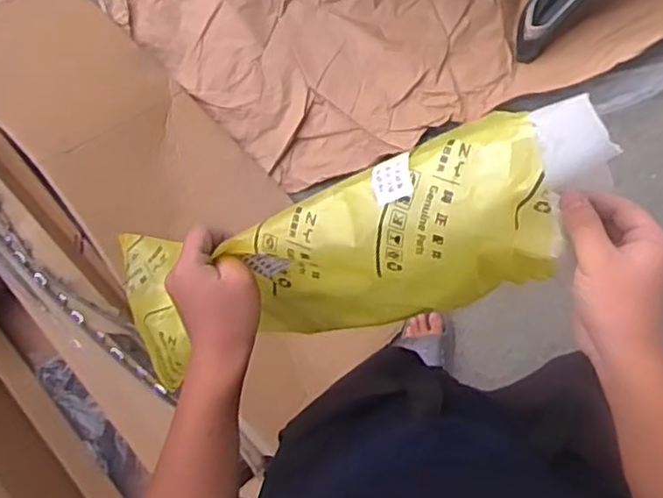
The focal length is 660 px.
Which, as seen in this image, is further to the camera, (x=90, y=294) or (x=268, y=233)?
(x=90, y=294)

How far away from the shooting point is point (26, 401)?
4.722 feet

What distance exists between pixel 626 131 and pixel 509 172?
3.770 ft

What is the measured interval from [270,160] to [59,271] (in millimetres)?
516

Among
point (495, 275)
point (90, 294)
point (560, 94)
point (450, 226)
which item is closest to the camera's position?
point (450, 226)

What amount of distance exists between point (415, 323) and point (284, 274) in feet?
2.910

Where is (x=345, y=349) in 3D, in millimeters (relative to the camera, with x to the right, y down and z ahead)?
(32, 224, 1470)

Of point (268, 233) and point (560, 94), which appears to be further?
point (560, 94)

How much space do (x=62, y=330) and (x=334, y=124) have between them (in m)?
0.733

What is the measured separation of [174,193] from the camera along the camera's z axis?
145.8 centimetres

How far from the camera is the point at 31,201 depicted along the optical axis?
1313 millimetres

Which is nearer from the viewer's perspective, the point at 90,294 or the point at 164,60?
the point at 90,294

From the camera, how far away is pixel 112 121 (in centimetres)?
145.4

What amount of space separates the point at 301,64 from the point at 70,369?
84.2cm

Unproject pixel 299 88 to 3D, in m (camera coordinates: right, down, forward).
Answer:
(-0.075, -0.373, 1.528)

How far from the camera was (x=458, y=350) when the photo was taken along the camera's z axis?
1.461 meters

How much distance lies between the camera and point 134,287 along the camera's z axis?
2.350ft

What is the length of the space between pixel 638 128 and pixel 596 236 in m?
1.126

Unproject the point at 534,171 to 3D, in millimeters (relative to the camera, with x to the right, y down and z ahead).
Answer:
(136, -52, 440)

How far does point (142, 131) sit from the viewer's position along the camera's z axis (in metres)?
1.466

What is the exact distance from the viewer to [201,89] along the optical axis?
5.010 feet

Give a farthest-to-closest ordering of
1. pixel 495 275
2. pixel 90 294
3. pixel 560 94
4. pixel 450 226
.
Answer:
pixel 560 94, pixel 90 294, pixel 495 275, pixel 450 226

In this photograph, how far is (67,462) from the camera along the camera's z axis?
1.397m
